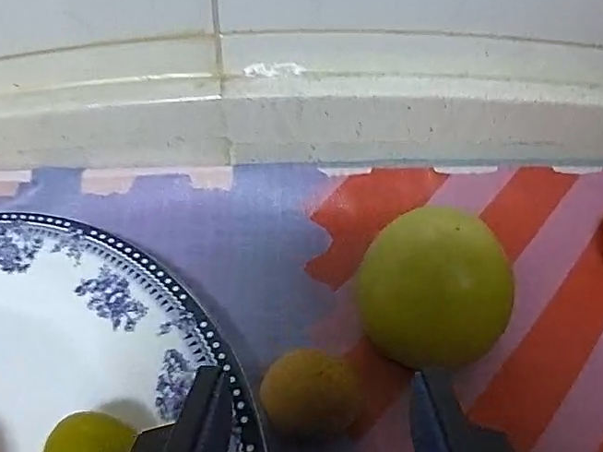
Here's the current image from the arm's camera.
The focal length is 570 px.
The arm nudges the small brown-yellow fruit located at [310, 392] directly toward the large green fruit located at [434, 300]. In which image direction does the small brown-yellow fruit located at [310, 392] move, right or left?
right

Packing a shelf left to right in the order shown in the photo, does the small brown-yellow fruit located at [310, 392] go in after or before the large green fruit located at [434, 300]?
before

